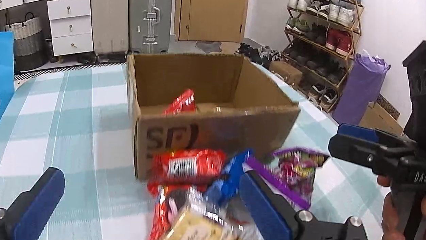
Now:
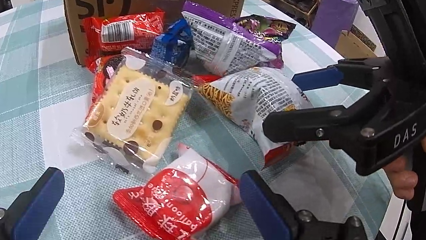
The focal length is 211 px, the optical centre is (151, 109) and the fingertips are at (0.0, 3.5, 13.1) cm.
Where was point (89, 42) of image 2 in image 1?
[153, 168]
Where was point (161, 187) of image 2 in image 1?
out of view
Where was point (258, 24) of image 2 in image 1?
[300, 158]
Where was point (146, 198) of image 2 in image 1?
out of view
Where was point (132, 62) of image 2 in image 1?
[195, 208]
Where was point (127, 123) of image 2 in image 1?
out of view
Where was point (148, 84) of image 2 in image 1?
[206, 229]
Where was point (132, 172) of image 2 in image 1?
out of view
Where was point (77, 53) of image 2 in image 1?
[138, 171]
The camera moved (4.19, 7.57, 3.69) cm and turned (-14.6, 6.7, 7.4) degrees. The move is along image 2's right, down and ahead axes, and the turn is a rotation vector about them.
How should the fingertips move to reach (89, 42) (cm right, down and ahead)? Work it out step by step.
In image 1: (153, 168)
Lens distortion: too large to triangulate
Depth by eye ≈ 19.2 cm
Right of the camera ≈ -6.0 cm
Down from the camera ≈ -6.5 cm
Offset = (right, down, depth) − fingertips = (-6.0, -6.5, 19.2) − (0.0, 3.5, 13.1) = (-6.0, -10.0, 6.1) cm
Between the fingers? no
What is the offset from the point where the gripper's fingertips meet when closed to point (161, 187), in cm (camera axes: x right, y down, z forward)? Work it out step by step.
In image 1: out of view, so can't triangulate
Depth by eye ≈ 11.4 cm
Right of the camera ≈ 0.5 cm
Down from the camera ≈ 4.5 cm
Offset = (right, down, depth) − fingertips = (0.5, 4.5, 11.4) − (0.0, 3.5, 13.1) = (0.5, 1.0, -1.7) cm
Between the fingers? yes
